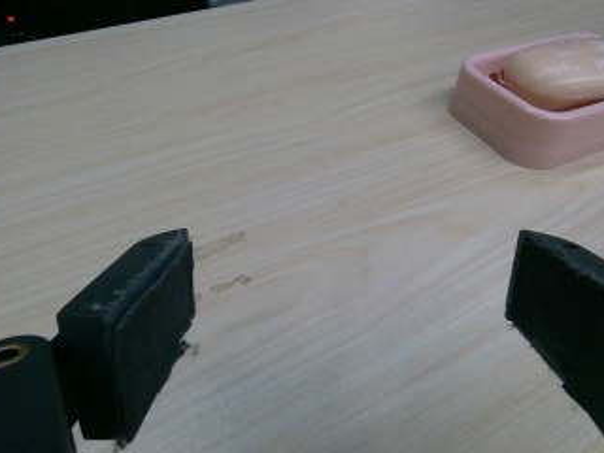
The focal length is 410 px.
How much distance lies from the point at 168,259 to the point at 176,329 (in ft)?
0.051

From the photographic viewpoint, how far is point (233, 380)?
161 mm

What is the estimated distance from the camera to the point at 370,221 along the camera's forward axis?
0.215 m

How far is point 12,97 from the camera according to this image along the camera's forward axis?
0.313 m

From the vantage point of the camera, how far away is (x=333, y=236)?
0.209 m

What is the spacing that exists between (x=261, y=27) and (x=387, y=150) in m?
0.212

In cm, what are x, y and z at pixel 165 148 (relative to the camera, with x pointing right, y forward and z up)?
(-8.7, 26.4, 5.0)

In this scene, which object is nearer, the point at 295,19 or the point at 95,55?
the point at 95,55

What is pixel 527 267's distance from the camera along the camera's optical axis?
8.9 cm

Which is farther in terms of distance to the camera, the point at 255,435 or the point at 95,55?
the point at 95,55

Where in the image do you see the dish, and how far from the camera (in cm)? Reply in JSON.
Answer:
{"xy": [567, 121], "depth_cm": 21.9}

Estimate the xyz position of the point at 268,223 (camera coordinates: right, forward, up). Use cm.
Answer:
(-1.7, 21.7, 0.1)

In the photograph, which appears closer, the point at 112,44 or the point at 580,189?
the point at 580,189

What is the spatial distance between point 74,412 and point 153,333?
1.7 cm

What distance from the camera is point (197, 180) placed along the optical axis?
24.2 centimetres

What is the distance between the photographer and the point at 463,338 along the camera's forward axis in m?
0.169

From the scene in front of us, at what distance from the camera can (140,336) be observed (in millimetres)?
72
